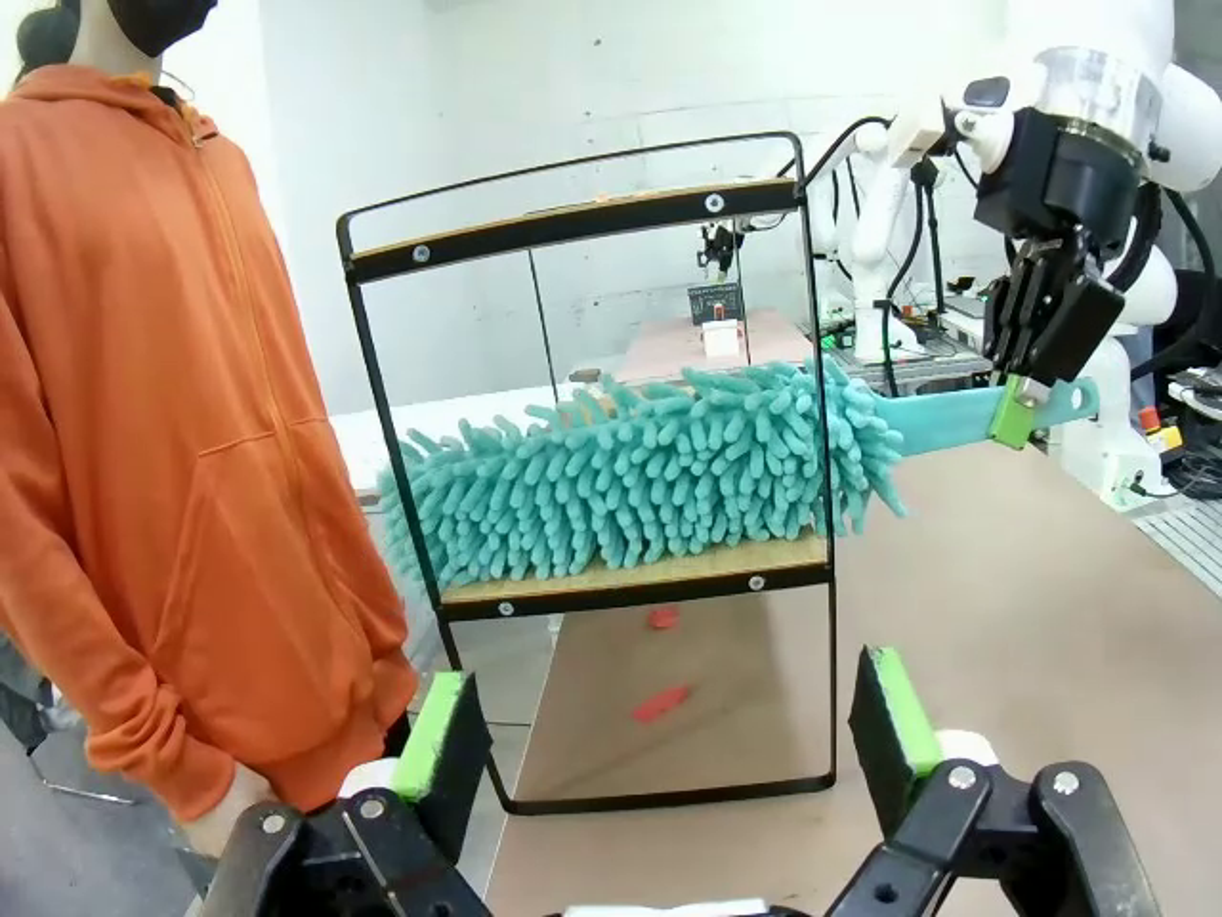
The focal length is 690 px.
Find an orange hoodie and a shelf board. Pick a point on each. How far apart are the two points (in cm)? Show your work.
Orange hoodie: pixel (197, 583), depth: about 44.3 cm
Shelf board: pixel (722, 572), depth: about 33.1 cm
Gap across the image: about 36.1 cm
Depth gap = 44.3 - 33.1 = 11.2 cm
Total distance = sqrt(gap across the image^2 + depth gap^2) = sqrt(36.1^2 + 11.2^2) = 37.8 cm
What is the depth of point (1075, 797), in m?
0.076
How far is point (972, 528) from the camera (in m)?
0.645
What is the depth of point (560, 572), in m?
0.356
